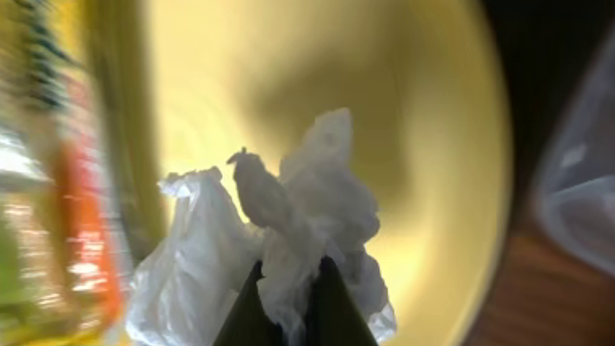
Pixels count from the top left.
### left/right distance from the fingertips to the plate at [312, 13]
From here, 0.7 cm to the right.

### How far does the TCP still need to travel forward to reach the level of the plate?
The plate is 6.7 cm ahead.

